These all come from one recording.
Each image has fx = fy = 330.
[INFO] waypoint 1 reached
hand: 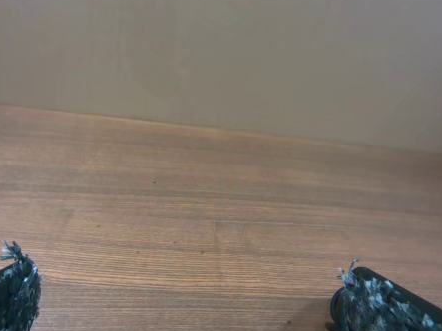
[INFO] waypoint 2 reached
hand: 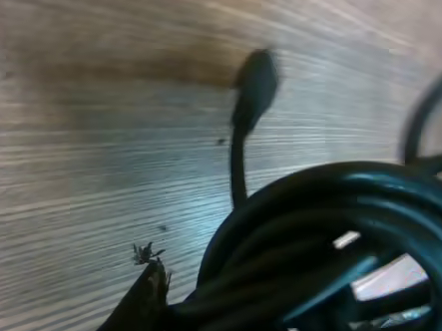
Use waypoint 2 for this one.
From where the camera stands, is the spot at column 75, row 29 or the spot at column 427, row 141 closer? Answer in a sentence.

It's the spot at column 75, row 29.

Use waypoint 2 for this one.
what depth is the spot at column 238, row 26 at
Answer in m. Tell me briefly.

0.141m or so.

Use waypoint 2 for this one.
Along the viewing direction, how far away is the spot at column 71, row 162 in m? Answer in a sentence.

The spot at column 71, row 162 sits about 0.110m away.

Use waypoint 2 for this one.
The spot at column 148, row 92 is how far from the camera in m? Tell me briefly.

Maybe 0.122m.

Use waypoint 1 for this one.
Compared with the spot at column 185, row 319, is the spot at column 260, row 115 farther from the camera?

yes

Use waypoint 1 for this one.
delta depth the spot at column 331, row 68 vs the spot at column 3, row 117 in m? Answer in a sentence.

It's 0.089m farther away.

